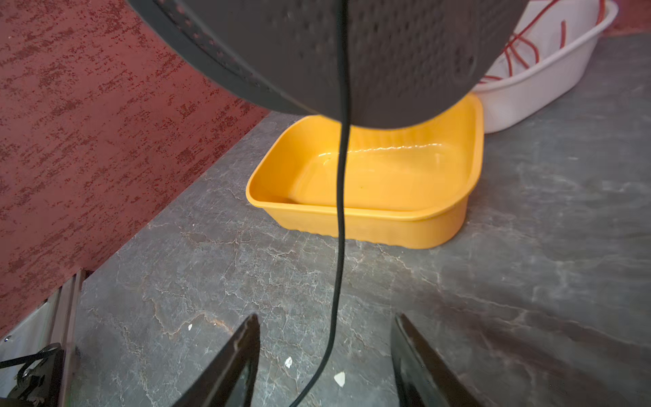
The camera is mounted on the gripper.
what's the side-to-side gap from the fingers to the grey perforated spool located at (423, 47)
Give it in cm. Roughly is fine.
4 cm right.
Tell me the distance from the viewpoint to the grey perforated spool located at (423, 47). Give it in cm. Roughly is fine.
About 9 cm.
Need the left-right offset of the yellow tray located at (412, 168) wrt the fingertips. Give it in cm. Roughly is fine.
11 cm right.
What forward advance puts the fingertips level with the yellow tray (cm)? Roughly is fine.
About 19 cm.
